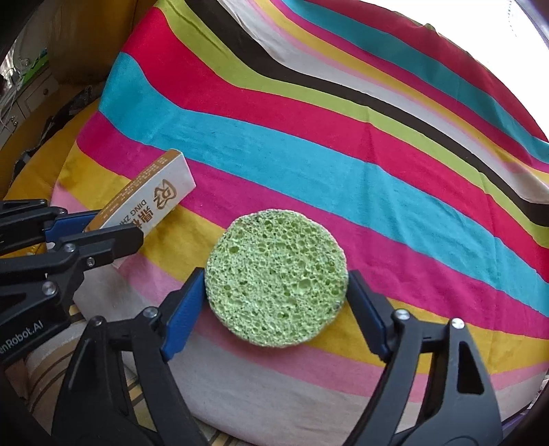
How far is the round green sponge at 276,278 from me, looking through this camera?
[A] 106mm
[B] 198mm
[A]
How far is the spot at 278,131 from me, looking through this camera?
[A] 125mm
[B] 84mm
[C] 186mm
[C]
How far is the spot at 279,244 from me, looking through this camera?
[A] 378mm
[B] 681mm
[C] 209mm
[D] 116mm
[D]
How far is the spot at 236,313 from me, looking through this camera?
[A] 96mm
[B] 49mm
[A]
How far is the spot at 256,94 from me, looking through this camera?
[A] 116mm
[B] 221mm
[B]
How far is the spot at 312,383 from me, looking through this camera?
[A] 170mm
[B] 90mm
[B]
